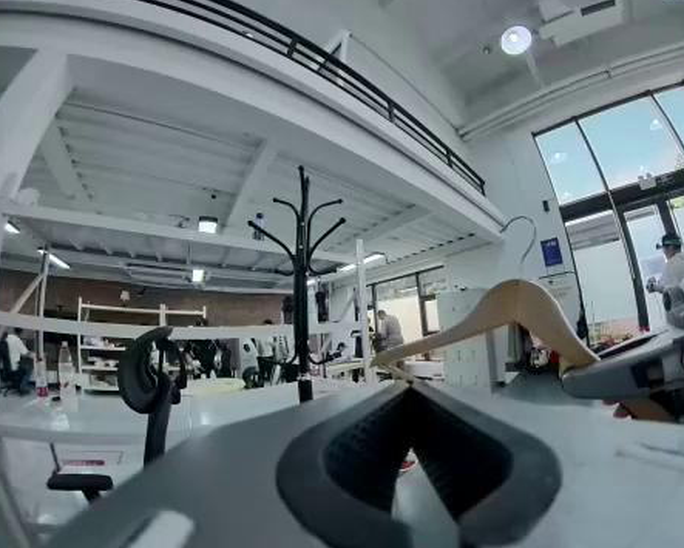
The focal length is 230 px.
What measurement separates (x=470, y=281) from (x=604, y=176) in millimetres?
3129

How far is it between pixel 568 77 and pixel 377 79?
3.373 meters

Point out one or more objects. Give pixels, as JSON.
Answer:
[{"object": "hanger", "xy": [505, 306]}]

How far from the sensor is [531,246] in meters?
2.968

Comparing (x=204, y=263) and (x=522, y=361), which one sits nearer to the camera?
(x=204, y=263)

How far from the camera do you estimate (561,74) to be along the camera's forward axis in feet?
6.897

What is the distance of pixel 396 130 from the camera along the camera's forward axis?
1773mm

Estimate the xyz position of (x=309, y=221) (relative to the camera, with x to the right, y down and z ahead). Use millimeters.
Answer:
(-132, -205, 927)

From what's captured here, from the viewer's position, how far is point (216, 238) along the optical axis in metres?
1.087

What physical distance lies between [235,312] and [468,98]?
671.9cm

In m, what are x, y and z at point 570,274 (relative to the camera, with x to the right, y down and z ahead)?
(3.468, 0.046, 2.493)

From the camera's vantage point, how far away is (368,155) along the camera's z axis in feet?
5.495

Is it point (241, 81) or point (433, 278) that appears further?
point (433, 278)

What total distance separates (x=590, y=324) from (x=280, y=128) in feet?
15.125

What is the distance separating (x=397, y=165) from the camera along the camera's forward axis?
1.865 meters

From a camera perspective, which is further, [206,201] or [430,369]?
[430,369]

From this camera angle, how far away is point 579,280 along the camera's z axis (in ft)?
8.157

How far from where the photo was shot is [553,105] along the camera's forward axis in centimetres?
257.8
